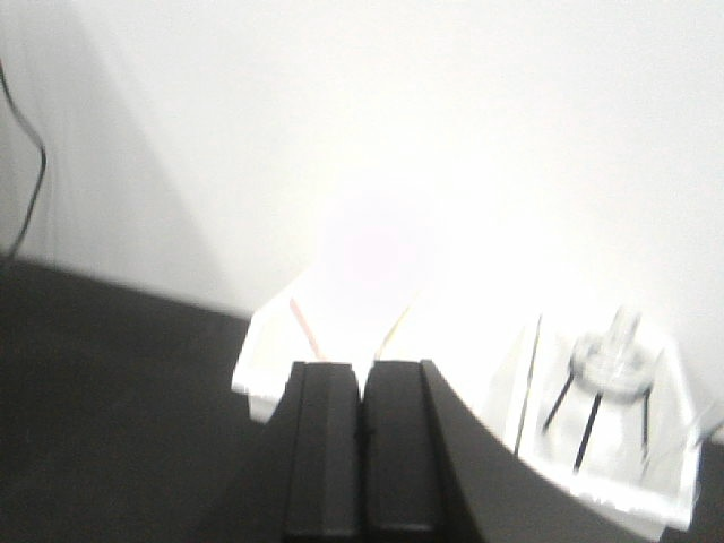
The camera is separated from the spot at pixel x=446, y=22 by 64.9 centimetres.
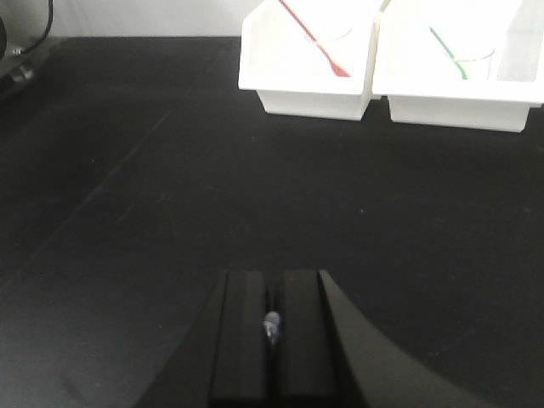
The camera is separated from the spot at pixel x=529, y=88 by 36.2 centimetres.
